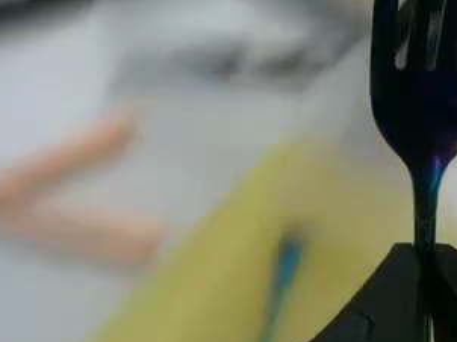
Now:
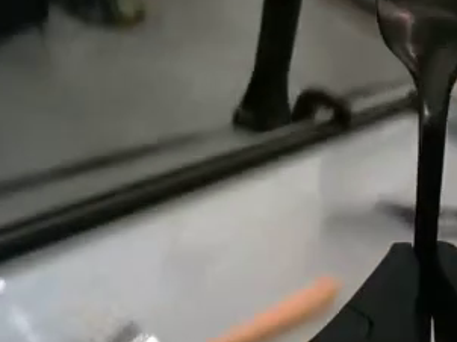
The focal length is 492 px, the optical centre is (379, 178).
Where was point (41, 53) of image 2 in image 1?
out of view
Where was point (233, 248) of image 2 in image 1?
[11, 95]
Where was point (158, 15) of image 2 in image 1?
out of view
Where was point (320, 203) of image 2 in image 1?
[112, 50]
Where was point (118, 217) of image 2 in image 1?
out of view
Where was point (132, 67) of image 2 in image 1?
out of view
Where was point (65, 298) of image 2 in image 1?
out of view
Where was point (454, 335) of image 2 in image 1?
on the gripper
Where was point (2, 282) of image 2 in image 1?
out of view
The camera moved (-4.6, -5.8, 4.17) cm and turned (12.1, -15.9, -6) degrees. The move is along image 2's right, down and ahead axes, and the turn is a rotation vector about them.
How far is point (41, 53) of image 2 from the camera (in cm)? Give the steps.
Match in image 1: out of view, so can't triangulate
Depth: about 206.4 cm
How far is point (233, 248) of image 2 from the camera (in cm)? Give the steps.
Match in image 1: (11, 95)
Lens distortion: too large to triangulate
Depth: about 39.6 cm
